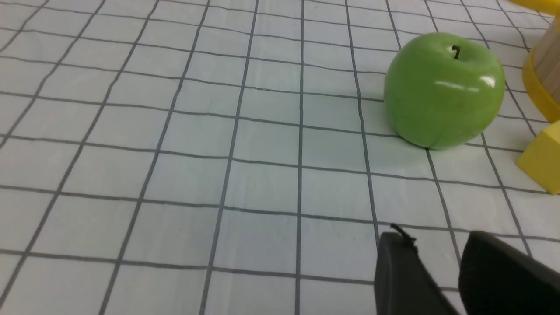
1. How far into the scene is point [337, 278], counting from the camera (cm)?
22.1 cm
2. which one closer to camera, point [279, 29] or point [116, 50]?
Point [116, 50]
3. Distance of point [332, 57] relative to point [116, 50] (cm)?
18.8 cm
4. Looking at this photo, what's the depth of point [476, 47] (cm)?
26.9 cm
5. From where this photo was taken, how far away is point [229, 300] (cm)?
20.6 cm
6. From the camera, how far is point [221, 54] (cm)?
34.6 cm
